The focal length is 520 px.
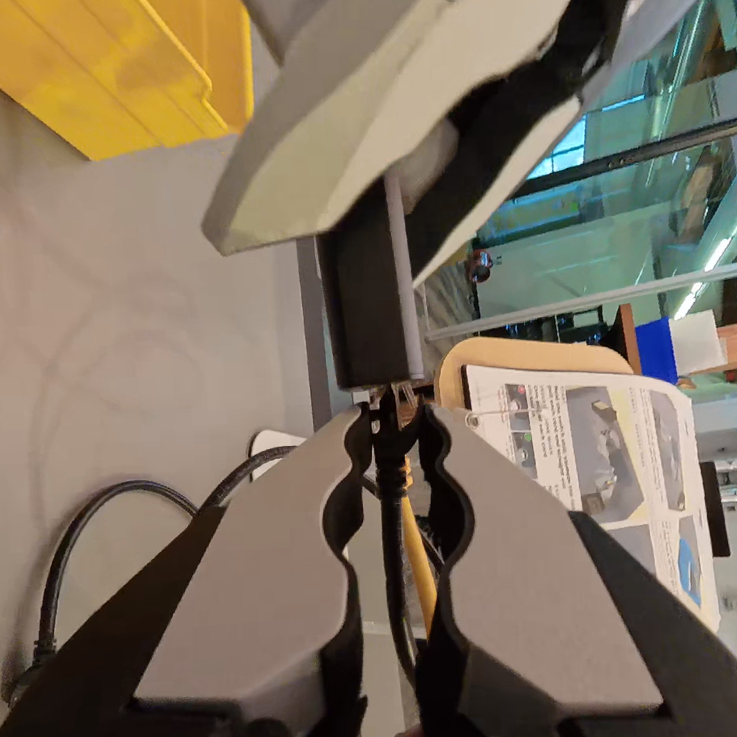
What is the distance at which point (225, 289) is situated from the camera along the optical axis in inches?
17.51

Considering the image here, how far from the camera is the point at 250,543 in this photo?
0.08 metres

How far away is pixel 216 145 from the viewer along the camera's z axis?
488 mm

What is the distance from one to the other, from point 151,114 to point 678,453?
1.795 ft

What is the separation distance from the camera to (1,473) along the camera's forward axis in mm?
235

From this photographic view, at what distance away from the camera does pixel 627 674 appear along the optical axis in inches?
2.31

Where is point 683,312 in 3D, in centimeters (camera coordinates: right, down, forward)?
(304.9, -46.2, 499.5)

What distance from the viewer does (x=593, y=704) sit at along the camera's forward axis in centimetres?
5.5

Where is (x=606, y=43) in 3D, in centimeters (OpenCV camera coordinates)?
(6.1, -7.9, 14.6)

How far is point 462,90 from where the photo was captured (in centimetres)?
11.1

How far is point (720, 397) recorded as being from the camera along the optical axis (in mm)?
3601

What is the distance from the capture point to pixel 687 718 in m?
0.05

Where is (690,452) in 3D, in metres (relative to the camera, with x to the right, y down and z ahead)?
(0.377, 0.104, 0.575)
